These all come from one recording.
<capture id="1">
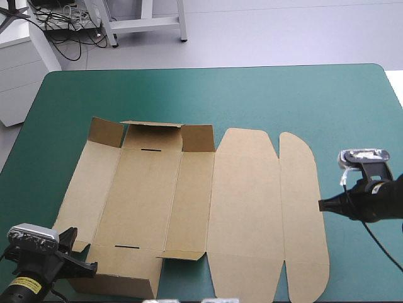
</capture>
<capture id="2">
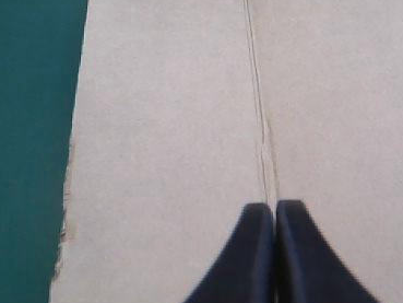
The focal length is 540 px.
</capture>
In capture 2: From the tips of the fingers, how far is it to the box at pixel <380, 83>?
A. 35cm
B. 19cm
B
